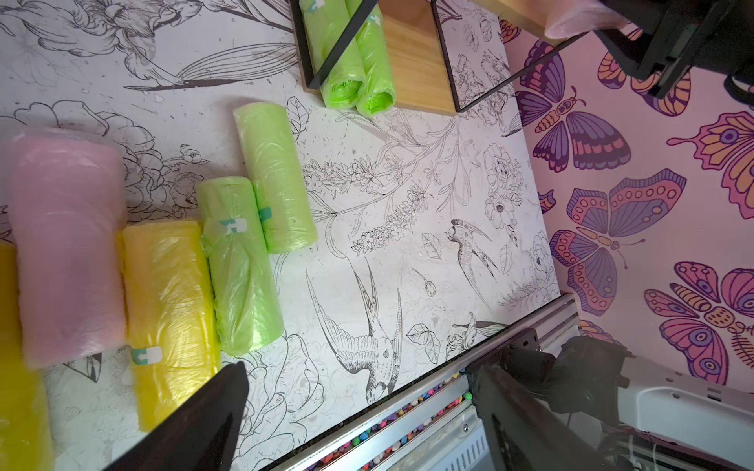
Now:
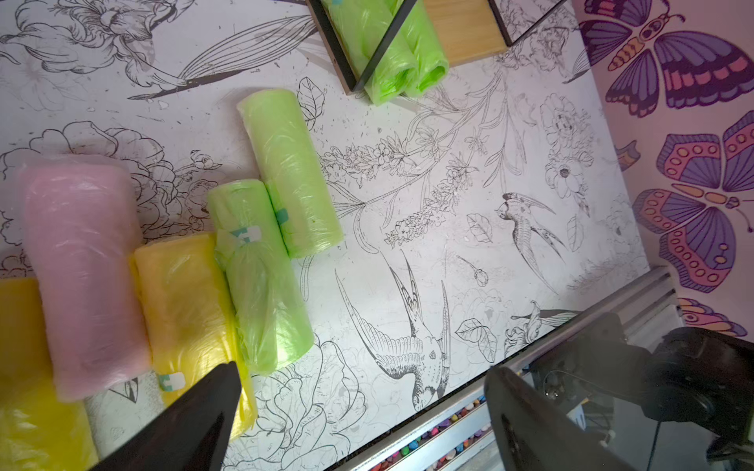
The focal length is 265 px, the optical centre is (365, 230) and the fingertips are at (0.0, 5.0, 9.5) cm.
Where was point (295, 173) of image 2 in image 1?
[281, 177]
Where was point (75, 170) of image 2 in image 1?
[75, 146]
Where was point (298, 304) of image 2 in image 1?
[273, 294]
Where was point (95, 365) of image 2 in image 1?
[71, 333]
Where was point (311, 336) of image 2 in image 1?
[281, 325]
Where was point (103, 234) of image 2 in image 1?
[95, 209]
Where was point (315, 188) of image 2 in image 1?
[297, 192]
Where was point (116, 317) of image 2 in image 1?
[97, 289]
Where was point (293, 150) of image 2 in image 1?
[281, 157]
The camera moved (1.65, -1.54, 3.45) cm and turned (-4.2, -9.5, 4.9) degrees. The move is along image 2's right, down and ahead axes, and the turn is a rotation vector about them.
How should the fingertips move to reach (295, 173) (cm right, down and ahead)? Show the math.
Match in image 1: (281, 177)
Lens distortion: small
Without the rotation = (281, 177) rotated by (4.2, 9.5, -4.9) degrees = (321, 164)
Disparity in x = 321 − 295 = 26 px
Pixels from centre = 321 − 365 = -44 px
Depth = (focal length × move right − pixels from centre × move ahead) / disparity = (265 × 1.65 − (-44) × 3.45) / 26 = (437.25 − (-151.8)) / 26 = 589.05 / 26 = 22.7 cm
Right of the camera ≈ -6.0 cm
Down from the camera ≈ -4.6 cm
Offset = (right, down, depth) − fingertips = (-6.0, -4.6, 22.7) − (0.0, 5.0, 9.5) = (-6.0, -9.6, 13.2) cm
Is that point where the fingertips would close? no
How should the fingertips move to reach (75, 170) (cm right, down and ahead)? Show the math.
Match in image 1: (75, 146)
Lens distortion: small
Without the rotation = (75, 146) rotated by (4.2, 9.5, -4.9) degrees = (147, 159)
Disparity in x = 147 − 75 = 72 px
Pixels from centre = 147 − 365 = -218 px
Depth = (focal length × move right − pixels from centre × move ahead) / disparity = (265 × 1.65 − (-218) × 3.45) / 72 = (437.25 − (-752.1)) / 72 = 1189.35 / 72 = 16.5 cm
Right of the camera ≈ -18.1 cm
Down from the camera ≈ -3.5 cm
Offset = (right, down, depth) − fingertips = (-18.1, -3.5, 16.5) − (0.0, 5.0, 9.5) = (-18.1, -8.5, 7.0) cm
Is that point where the fingertips would close? no
